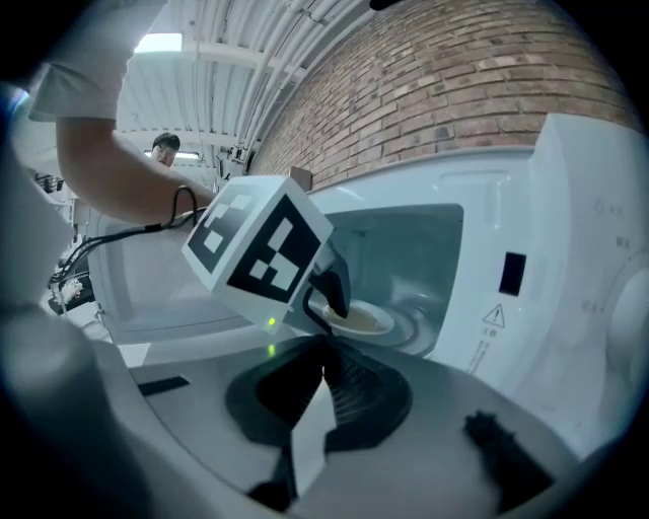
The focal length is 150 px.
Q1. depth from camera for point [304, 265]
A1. 4.0 in

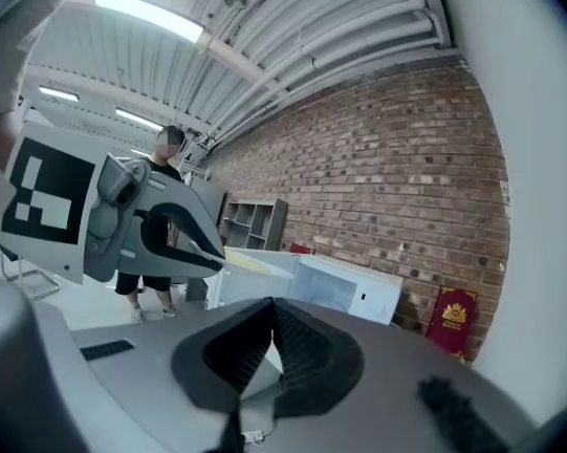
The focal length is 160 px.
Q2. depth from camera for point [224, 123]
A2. 82.0 in

